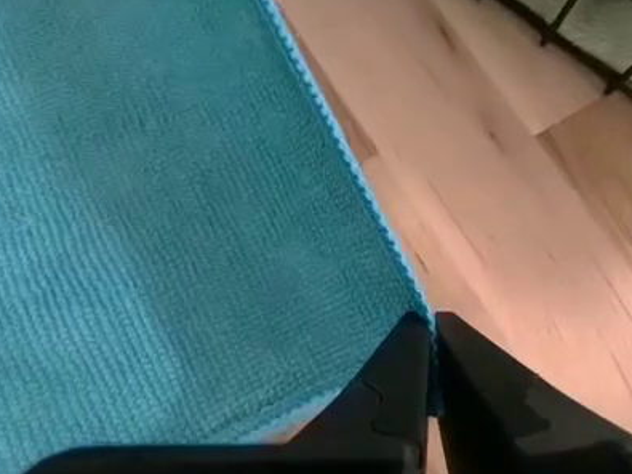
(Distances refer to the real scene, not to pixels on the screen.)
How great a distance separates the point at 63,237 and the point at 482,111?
0.378 feet

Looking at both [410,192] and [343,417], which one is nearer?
[343,417]

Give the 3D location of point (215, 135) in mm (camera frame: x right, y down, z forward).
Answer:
(-25, -26, 136)

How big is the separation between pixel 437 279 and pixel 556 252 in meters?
0.036

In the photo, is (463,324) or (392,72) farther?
(392,72)

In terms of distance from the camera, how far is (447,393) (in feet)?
0.278

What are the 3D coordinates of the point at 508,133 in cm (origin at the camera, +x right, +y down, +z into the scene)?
(5.6, -3.0, 14.7)

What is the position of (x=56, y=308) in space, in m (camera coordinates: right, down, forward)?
(-0.058, 0.016, 0.126)

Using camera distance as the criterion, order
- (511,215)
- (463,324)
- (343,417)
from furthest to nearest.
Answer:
(511,215)
(463,324)
(343,417)

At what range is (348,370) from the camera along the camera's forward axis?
118mm

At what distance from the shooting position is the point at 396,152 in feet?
0.471

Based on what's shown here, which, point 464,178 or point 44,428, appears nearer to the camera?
point 44,428

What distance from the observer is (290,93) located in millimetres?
137

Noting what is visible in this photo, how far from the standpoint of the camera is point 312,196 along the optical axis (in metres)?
0.130

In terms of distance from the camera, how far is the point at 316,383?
11.9cm

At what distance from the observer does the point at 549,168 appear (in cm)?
14.4

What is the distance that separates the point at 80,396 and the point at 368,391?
79mm

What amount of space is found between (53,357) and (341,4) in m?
0.121

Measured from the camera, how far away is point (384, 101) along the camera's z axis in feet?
0.484

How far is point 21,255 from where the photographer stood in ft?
0.423

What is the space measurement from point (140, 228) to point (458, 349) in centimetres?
8.4

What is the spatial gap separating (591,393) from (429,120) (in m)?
0.087

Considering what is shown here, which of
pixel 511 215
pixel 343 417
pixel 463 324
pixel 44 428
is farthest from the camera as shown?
pixel 511 215
